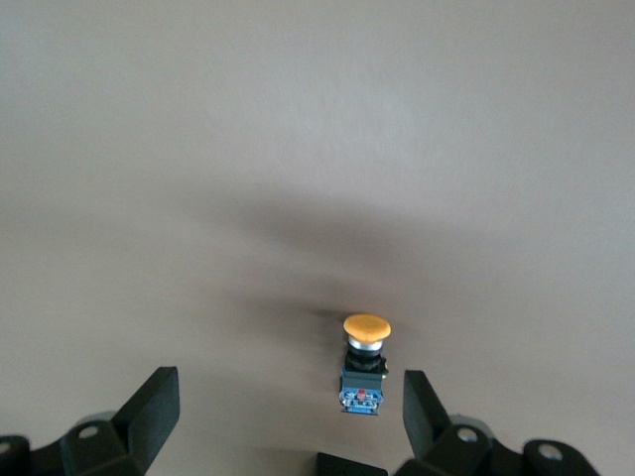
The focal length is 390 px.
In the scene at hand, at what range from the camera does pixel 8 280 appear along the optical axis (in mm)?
345

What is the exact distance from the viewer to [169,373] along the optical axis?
0.143 m

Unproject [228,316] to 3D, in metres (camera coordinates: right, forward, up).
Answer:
(-0.081, 0.339, -0.068)

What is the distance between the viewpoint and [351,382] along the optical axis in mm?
313

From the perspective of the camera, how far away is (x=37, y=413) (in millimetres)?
369

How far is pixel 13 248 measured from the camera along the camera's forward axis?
0.339 m

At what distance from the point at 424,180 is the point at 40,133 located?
0.320 metres

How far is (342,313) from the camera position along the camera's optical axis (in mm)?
333

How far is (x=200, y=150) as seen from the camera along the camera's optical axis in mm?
313

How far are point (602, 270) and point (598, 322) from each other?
0.151ft

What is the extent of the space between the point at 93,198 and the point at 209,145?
0.371 feet

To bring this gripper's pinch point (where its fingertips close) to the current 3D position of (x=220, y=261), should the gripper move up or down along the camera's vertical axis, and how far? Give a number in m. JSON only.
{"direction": "up", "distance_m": 0.041}

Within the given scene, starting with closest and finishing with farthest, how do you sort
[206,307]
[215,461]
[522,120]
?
1. [522,120]
2. [206,307]
3. [215,461]

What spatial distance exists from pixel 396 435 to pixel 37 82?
1.423ft

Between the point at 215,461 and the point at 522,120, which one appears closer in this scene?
the point at 522,120

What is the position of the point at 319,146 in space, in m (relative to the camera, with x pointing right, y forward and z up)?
(0.000, 0.307, 0.075)

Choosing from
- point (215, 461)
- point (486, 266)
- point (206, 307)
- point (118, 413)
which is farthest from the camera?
point (215, 461)

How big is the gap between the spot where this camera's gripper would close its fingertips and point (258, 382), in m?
0.204

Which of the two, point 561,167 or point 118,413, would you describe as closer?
point 118,413

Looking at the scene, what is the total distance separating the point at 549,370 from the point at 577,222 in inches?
5.12

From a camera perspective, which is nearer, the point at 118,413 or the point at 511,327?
the point at 118,413

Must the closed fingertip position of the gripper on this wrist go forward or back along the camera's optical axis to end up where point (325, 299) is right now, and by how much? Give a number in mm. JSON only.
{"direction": "forward", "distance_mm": 167}

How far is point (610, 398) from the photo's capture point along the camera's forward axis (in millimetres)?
332

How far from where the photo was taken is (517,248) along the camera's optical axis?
0.312 meters

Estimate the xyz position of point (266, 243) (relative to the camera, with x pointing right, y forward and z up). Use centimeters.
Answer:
(-4.5, 32.4, -0.3)

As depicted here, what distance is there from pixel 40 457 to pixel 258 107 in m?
0.260

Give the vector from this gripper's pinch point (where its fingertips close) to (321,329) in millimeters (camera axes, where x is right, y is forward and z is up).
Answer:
(13, 173, -19)
